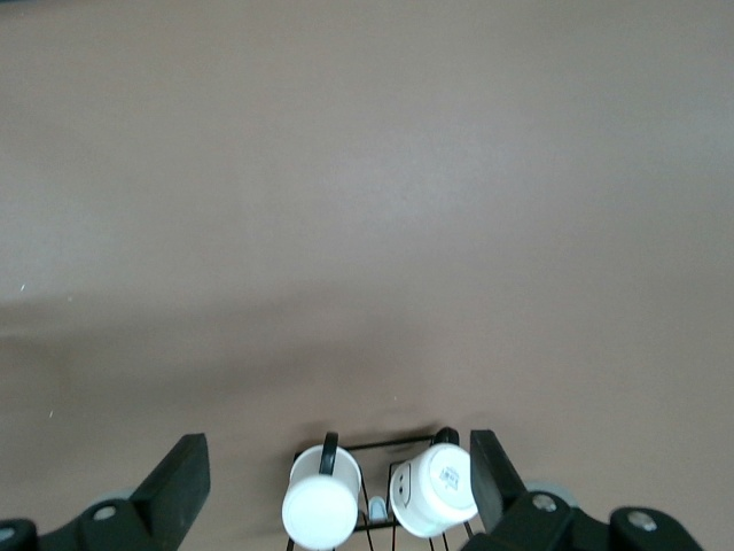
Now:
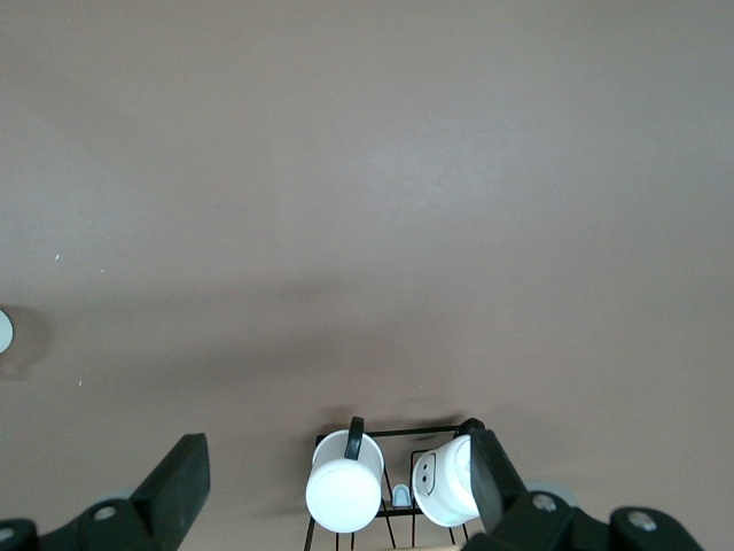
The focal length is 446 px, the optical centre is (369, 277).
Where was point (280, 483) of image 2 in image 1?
[259, 504]
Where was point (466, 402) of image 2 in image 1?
[441, 410]
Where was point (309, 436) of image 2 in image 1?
[286, 454]
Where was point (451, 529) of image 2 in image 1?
[431, 539]
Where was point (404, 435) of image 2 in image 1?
[381, 447]
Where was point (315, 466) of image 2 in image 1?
[291, 484]
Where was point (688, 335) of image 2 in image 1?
[651, 334]
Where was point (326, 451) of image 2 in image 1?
[301, 468]
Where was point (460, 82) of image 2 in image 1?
[418, 98]
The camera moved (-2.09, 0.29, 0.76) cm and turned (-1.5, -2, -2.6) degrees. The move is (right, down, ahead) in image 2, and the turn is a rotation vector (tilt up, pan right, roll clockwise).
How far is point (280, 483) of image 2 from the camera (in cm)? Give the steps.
Match in image 1: (259, 504)
Lens distortion: small
Corrected for the turn = (259, 504) rotated by (1.5, 2, 2.6) degrees = (267, 483)
Shift in x = 267 - 280 = -13 px
Pixels from centre = 267 - 369 = -102 px
Depth = (focal length × move right - pixels from centre × move ahead) / shift = (446 × (-2.09) - (-102) × 0.76) / (-13) = (-932.14 - (-77.52)) / (-13) = -854.62 / (-13) = 65.7 cm
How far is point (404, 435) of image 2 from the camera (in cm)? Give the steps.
Match in image 1: (381, 447)
Lens distortion: small
Corrected for the turn = (381, 447) rotated by (1.5, 2, 2.6) degrees = (389, 435)
Shift in x = 389 - 404 = -15 px
Pixels from centre = 389 - 369 = 20 px
Depth = (focal length × move right - pixels from centre × move ahead) / shift = (446 × (-2.09) - 20 × 0.76) / (-15) = (-932.14 - 15.2) / (-15) = -947.34 / (-15) = 63.2 cm
